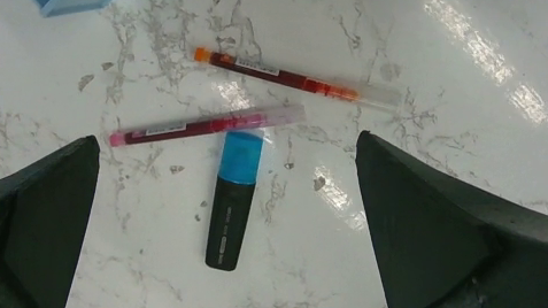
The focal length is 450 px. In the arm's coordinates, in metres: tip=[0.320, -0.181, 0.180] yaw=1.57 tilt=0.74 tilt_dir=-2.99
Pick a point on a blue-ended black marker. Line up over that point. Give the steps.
Blue-ended black marker: at (242, 146)
Where the gripper would land: (261, 80)
Error right in the image ~ -0.012 m
Error up in the image ~ -0.045 m
Image right, in the arm's axes = (cos(yaw), sin(yaw)) = (cos(1.57), sin(1.57)) = (0.001, 1.000)
Image up, in the arm's axes = (-sin(yaw), cos(yaw)) = (-1.000, 0.001)
Move = error right * image right + error up * image up = -0.012 * (0.001, 1.000) + (-0.045) * (-1.000, 0.001) = (0.045, -0.012) m
New position = tip + move = (0.320, -0.181) + (0.045, -0.012) = (0.365, -0.193) m
Length of the move = sqrt(0.045**2 + (-0.012)**2) = 0.047 m
Already lined up (within 0.02 m)? 0.047 >= 0.02, so no
